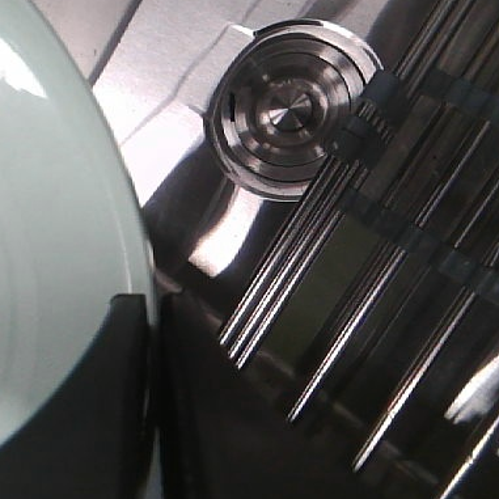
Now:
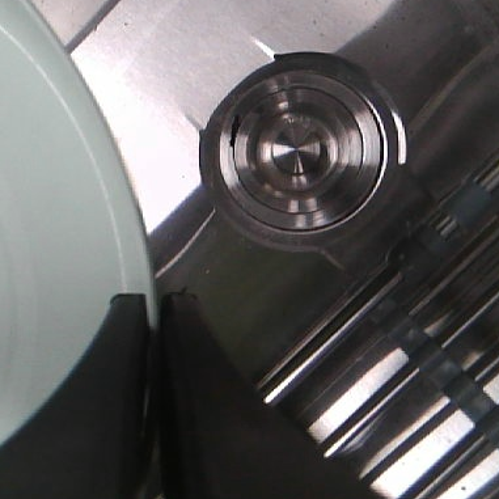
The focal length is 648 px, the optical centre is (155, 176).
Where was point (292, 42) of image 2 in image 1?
[265, 17]
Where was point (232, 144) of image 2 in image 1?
[233, 119]
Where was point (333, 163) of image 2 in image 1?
[325, 111]
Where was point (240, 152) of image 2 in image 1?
[241, 124]
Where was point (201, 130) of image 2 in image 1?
[203, 114]
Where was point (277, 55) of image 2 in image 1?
[255, 32]
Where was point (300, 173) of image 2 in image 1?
[299, 128]
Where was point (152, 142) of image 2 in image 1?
[164, 135]
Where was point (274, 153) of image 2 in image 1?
[271, 117]
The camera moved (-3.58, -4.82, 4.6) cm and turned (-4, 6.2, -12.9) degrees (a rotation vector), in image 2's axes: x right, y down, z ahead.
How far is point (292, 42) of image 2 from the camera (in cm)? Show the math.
Same point in image 1: (265, 17)
Lens distortion: small
Corrected for the turn = (265, 17) rotated by (4, -6.2, 12.9) degrees = (234, -8)
Shift in x = 234 − 292 = -58 px
Pixels from centre = 234 − 155 = 79 px
Depth = (focal length × move right − pixels from centre × move ahead) ÷ shift = (648 × (-3.58) − 79 × 4.6) ÷ (-58) = (-2319.84 − 363.4) ÷ (-58) = -2683.24 ÷ (-58) = 46.3 cm
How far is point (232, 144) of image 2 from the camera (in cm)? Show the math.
Same point in image 1: (233, 119)
Lens distortion: small
Corrected for the turn = (233, 119) rotated by (4, -6.2, 12.9) degrees = (179, 85)
Shift in y = 85 − 144 = -59 px
Pixels from centre = 85 − 176 = -91 px
Depth = (focal length × move down − pixels from centre × move ahead) ÷ shift = (648 × (-4.82) − (-91) × 4.6) ÷ (-59) = (-3123.36 − (-418.6)) ÷ (-59) = -2704.76 ÷ (-59) = 45.8 cm
